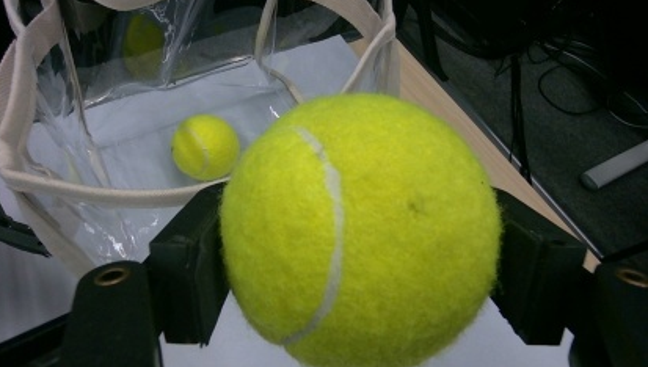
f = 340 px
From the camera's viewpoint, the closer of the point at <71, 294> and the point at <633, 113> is the point at <71, 294>.
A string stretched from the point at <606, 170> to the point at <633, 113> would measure 1.3ft.
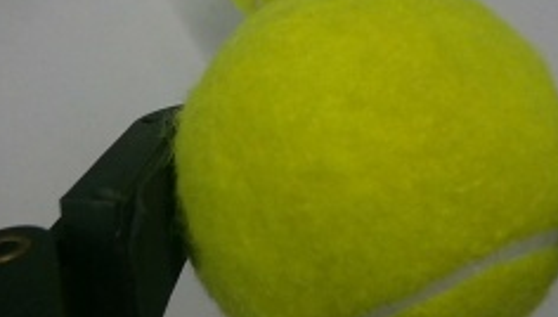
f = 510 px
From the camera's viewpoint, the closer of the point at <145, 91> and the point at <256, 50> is the point at <256, 50>.
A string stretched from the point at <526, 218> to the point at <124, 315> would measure 0.2ft.
